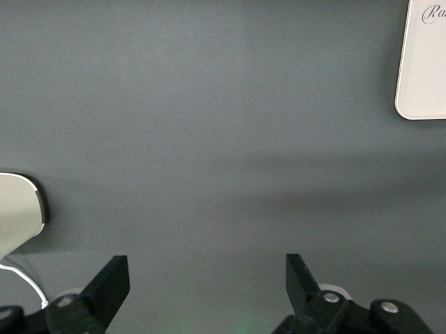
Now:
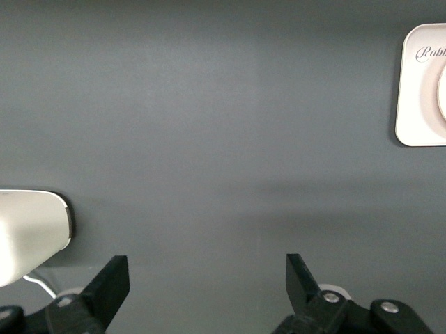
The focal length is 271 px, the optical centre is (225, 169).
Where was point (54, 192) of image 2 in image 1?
[21, 174]
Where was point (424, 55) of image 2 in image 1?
[432, 15]
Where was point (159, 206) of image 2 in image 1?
[139, 187]
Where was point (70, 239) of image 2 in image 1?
[43, 225]
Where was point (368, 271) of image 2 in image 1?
[360, 252]
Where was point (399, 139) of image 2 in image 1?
[399, 112]
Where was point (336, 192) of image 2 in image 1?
[329, 170]
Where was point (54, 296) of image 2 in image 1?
[32, 284]
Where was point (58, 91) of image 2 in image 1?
[16, 59]
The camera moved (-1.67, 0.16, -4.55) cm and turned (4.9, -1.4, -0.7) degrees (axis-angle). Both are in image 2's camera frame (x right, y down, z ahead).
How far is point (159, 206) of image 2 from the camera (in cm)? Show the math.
In image 1: (139, 187)
Lens distortion: small
Corrected for the turn = (139, 187) rotated by (-4.9, 1.4, 0.7) degrees = (145, 209)
Disparity in x = 145 - 159 = -14 px
Pixels from centre = 145 - 225 = -80 px
Depth = (focal length · move right - pixels from centre · move ahead) / disparity = (271 · (-1.67) - (-80) · (-4.55)) / (-14) = (-452.57 - 364) / (-14) = -816.57 / (-14) = 58.3 cm
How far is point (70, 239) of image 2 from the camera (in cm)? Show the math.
In image 1: (43, 225)
Lens distortion: small
Corrected for the turn = (43, 225) rotated by (-4.9, 1.4, 0.7) degrees = (48, 246)
Disparity in x = 48 - 70 = -22 px
Pixels from centre = 48 - 225 = -177 px
Depth = (focal length · move right - pixels from centre · move ahead) / disparity = (271 · (-1.67) - (-177) · (-4.55)) / (-22) = (-452.57 - 805.35) / (-22) = -1257.92 / (-22) = 57.2 cm
